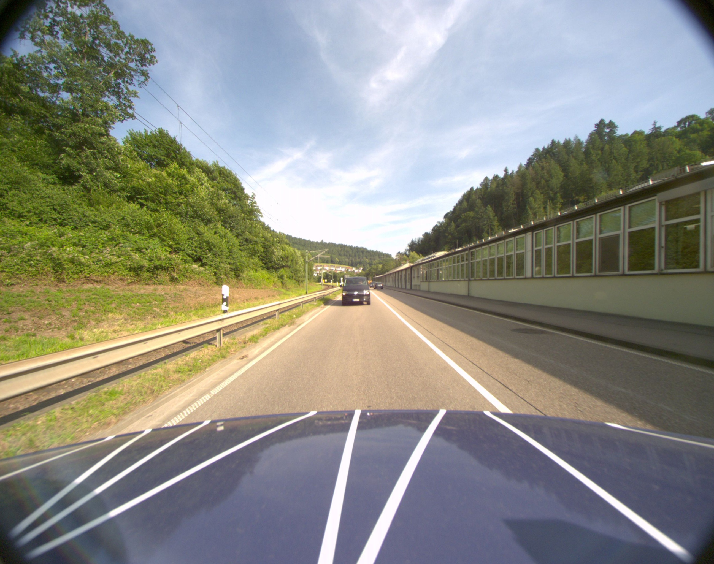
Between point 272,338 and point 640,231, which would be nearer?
point 272,338

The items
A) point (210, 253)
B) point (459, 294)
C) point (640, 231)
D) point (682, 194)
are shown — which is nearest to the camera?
point (682, 194)

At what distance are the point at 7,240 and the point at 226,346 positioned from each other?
1432 centimetres

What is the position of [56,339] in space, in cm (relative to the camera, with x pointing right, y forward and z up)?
(-1050, 872, -191)

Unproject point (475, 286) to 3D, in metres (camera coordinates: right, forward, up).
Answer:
(9.16, 19.71, -0.16)

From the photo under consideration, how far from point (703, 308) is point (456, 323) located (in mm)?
6143

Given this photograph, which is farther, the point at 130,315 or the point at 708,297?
the point at 130,315

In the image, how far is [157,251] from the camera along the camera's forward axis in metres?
19.1

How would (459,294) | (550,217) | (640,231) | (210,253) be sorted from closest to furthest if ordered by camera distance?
1. (640,231)
2. (550,217)
3. (459,294)
4. (210,253)

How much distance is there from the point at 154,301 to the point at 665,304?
21.9 m

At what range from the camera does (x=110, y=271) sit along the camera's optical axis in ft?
47.3

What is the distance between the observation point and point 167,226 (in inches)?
822

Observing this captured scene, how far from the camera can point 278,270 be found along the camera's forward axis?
59272 millimetres

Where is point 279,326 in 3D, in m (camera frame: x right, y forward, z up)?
(-2.76, 8.77, -1.46)

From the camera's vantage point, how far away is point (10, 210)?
1576cm

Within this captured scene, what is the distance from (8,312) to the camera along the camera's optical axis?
861 centimetres

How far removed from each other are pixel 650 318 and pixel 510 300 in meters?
7.37

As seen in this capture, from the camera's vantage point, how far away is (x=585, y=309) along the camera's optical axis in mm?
9985

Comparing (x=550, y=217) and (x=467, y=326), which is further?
(x=550, y=217)

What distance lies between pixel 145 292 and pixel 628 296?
910 inches

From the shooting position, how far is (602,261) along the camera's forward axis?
9284 millimetres

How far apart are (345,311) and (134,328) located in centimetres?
980

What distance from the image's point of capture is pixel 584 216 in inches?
394
